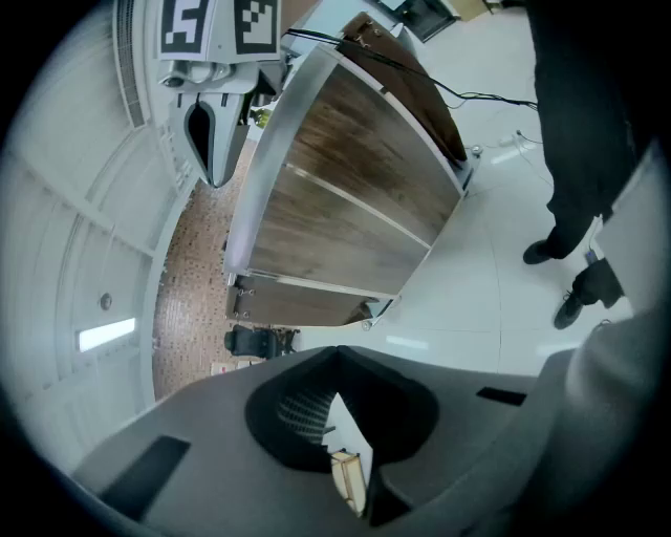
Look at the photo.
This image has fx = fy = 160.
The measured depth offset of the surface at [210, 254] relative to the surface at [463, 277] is 2.1 m.
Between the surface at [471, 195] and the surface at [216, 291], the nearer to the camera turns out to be the surface at [471, 195].
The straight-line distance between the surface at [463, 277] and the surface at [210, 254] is 4.5 m.
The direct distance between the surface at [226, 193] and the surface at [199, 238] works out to 1.4 m.
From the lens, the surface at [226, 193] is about 3.5 m away.
